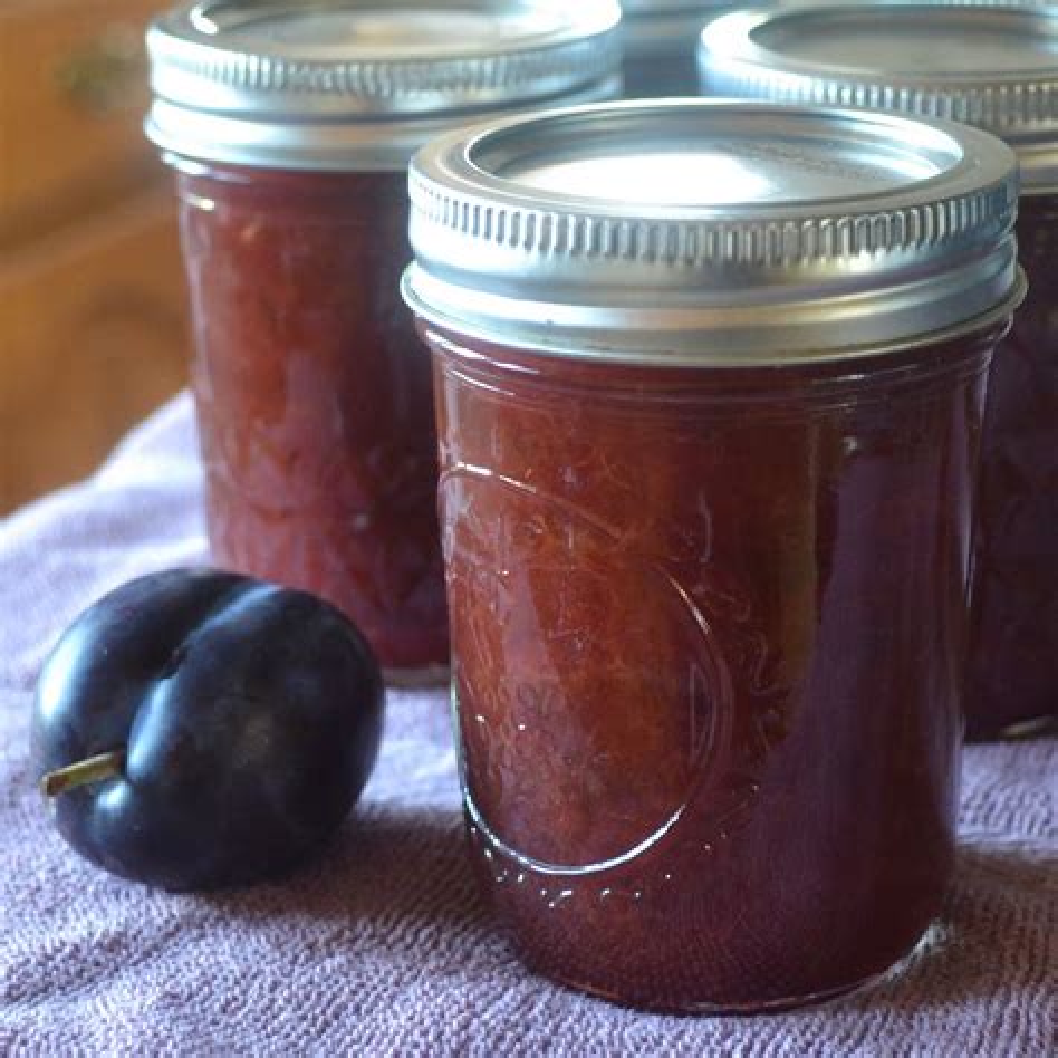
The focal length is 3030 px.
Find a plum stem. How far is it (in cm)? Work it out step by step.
Pixel: (83, 773)
Endpoints: (41, 789), (123, 757)
Apparent size = √((123 − 41)² + (789 − 757)²) = 88 px
Actual size ≈ 1.1 cm
Distance from the camera = focal length × actual size / apparent size = 3030 × 1.1 / 88 = 37.9 cm
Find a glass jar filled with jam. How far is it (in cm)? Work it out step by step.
Pixel: (713, 530)
Endpoints: (706, 101), (713, 1005)
Apparent size = √((713 − 706)² + (1005 − 101)²) = 904 px
Actual size ≈ 10.6 cm
Distance from the camera = focal length × actual size / apparent size = 3030 × 10.6 / 904 = 35.5 cm
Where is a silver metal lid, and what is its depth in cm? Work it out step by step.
Pixel: (713, 231)
Endpoints: (414, 235), (1012, 235)
Apparent size = 1012 − 414 = 598 px
Actual size ≈ 6.8 cm
Distance from the camera = focal length × actual size / apparent size = 3030 × 6.8 / 598 = 34.5 cm
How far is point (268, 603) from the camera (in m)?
0.400
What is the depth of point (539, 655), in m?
0.360
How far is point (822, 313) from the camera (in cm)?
33.6
